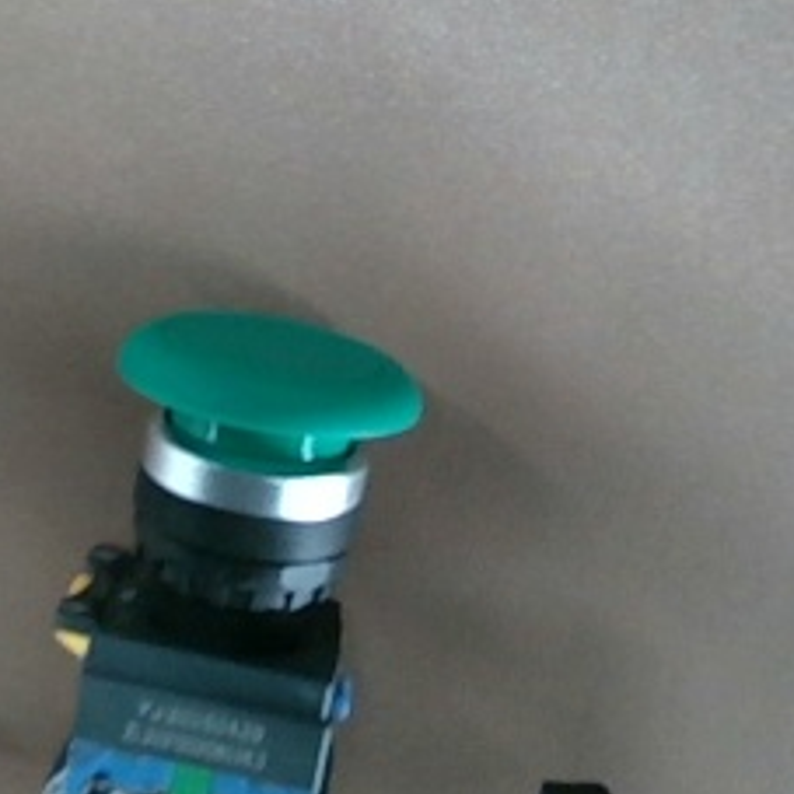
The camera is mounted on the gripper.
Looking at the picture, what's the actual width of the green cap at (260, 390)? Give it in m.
~0.035 m
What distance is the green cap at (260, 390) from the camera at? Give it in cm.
~16.3 cm
